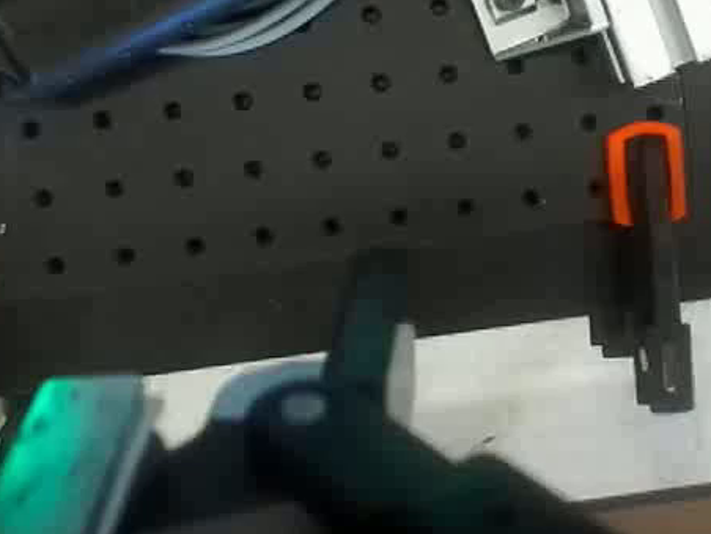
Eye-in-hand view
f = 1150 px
<question>What's the range from the camera to the spot at pixel (x=545, y=224)? Reply in plain English.</question>
<answer>From the viewpoint of this photo, the spot at pixel (x=545, y=224) is 17.3 inches away.</answer>
<question>Where along the depth axis is the spot at pixel (x=29, y=282), counting from the camera? Reply in plain English.</question>
<answer>From the lens, the spot at pixel (x=29, y=282) is about 17.8 inches away.</answer>
<question>Based on this photo, what's the distance between the spot at pixel (x=47, y=148) and the spot at pixel (x=197, y=257)? Reply in plain English.</question>
<answer>The spot at pixel (x=47, y=148) and the spot at pixel (x=197, y=257) are 2.6 inches apart.</answer>
